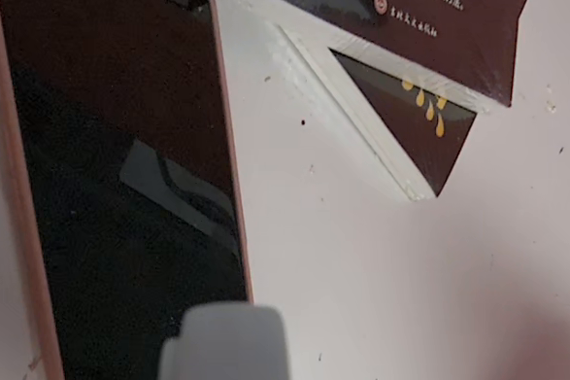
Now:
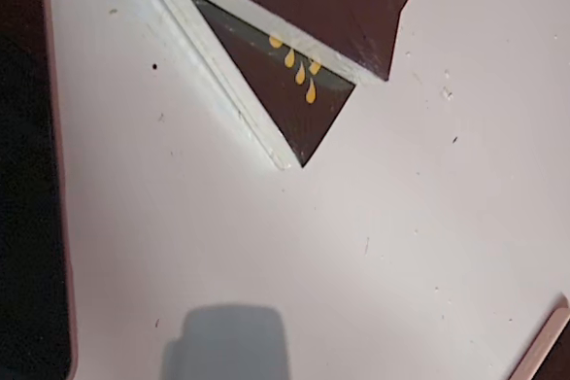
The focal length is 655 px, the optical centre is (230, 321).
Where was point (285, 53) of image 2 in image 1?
[416, 94]
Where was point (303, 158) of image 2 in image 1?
[436, 188]
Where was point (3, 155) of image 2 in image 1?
[196, 222]
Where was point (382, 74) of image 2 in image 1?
[505, 101]
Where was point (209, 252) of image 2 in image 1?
[358, 286]
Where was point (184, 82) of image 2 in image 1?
[327, 132]
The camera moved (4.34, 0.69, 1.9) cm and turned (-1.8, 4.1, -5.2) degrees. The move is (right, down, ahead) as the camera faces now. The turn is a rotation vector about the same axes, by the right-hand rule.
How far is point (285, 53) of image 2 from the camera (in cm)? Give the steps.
In image 1: (416, 94)
Lens distortion: small, but non-square pixels can throw off triangulation
Depth by eye ≈ 25.1 cm
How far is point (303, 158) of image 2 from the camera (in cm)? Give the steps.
In image 1: (436, 188)
Lens distortion: small, but non-square pixels can throw off triangulation
Depth by eye ≈ 26.5 cm
